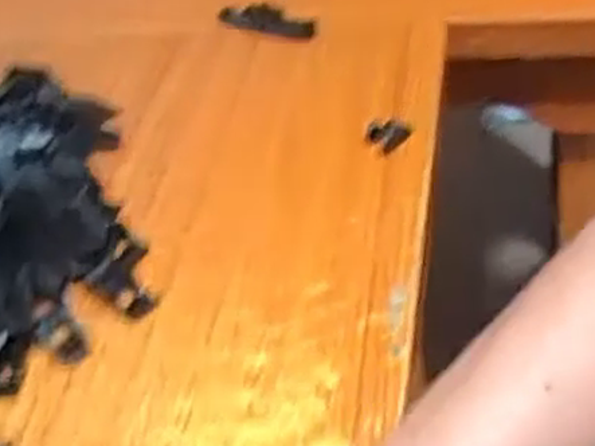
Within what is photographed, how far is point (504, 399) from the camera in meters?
0.329

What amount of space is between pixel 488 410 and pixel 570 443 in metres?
0.028

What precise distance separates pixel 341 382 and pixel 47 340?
0.146 m

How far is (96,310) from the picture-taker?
502 millimetres

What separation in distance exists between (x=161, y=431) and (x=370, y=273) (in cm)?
12.5

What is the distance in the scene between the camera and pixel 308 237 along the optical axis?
520 millimetres

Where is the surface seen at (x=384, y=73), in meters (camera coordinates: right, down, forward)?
(0.057, -0.097, 0.636)

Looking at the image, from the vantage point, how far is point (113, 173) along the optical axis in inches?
23.26

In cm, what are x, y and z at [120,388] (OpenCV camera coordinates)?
(-7.9, 7.5, 46.8)

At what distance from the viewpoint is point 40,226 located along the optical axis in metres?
0.512

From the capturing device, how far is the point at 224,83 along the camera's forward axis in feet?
2.049

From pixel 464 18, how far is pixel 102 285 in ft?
1.024

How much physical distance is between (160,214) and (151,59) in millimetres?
201

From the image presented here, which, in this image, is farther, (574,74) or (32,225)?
(574,74)

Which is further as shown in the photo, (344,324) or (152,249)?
(152,249)

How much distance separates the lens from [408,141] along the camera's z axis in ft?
1.857

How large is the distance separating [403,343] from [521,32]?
0.295 meters

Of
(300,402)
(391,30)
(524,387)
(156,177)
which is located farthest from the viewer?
(391,30)

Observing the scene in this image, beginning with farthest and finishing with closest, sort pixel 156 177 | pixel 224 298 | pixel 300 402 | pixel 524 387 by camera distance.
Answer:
pixel 156 177 → pixel 224 298 → pixel 300 402 → pixel 524 387

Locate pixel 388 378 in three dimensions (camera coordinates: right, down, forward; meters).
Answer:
(0.041, 0.069, 0.447)

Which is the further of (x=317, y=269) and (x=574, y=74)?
(x=574, y=74)

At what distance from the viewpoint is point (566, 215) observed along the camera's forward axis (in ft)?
2.582

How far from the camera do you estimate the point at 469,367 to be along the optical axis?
1.140 ft
